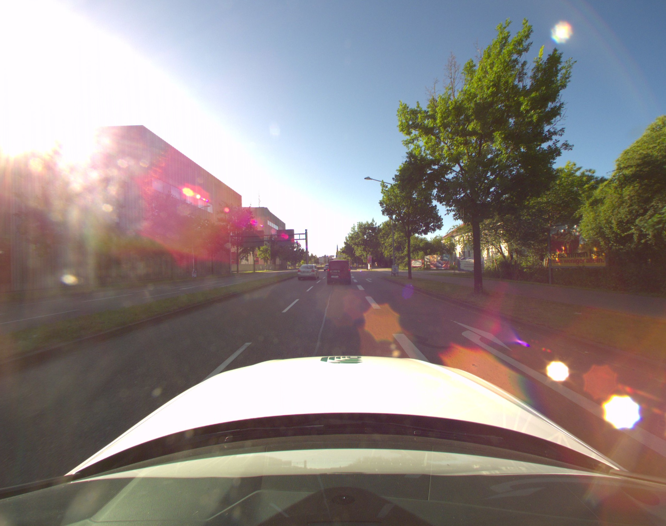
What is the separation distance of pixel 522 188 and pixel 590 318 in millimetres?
4607

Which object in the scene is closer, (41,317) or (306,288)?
(41,317)

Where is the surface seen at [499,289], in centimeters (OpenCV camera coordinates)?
(773, 130, 1193)

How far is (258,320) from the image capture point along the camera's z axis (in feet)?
22.6

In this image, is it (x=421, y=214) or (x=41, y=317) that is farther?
(x=421, y=214)

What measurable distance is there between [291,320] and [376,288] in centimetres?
879

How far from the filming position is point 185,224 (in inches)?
1130

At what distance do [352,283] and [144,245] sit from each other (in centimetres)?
2514

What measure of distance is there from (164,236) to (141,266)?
28.8ft

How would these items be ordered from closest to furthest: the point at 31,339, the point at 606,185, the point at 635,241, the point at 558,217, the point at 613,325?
the point at 31,339, the point at 613,325, the point at 606,185, the point at 635,241, the point at 558,217

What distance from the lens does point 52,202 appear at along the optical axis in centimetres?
1900

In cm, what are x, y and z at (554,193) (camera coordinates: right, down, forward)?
(1428, -445, 1641)

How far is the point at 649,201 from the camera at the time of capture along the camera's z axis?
33.0ft

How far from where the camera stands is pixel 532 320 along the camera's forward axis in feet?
19.0

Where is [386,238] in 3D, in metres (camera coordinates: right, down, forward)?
(13.87, -6.34, 71.02)

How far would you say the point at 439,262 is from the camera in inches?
1700

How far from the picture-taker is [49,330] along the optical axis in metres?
5.10

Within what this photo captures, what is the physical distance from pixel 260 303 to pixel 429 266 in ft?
133

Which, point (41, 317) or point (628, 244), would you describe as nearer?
point (41, 317)

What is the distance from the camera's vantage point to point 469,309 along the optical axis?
26.2 feet

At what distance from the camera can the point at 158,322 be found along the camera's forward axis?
6685 millimetres

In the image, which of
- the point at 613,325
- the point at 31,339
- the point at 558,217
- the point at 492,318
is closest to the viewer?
the point at 31,339

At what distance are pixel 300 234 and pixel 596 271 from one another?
4019 cm
